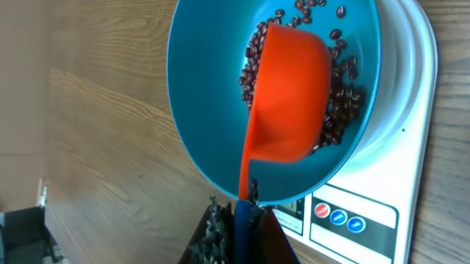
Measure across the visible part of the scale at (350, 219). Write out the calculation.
Real span: about 18.9 cm
Opposite edges: (333, 258), (427, 16)
Apparent span = sqrt((427 - 333)^2 + (258 - 16)^2) = 260 px
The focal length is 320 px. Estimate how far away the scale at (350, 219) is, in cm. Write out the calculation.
Depth = focal length * real span / apparent span = 320 * 18.9 / 260 = 23.3 cm
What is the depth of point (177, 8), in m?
0.24
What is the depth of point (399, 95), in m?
0.19
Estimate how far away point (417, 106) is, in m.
0.20
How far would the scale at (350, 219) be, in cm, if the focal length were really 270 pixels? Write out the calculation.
Depth = focal length * real span / apparent span = 270 * 18.9 / 260 = 19.6 cm
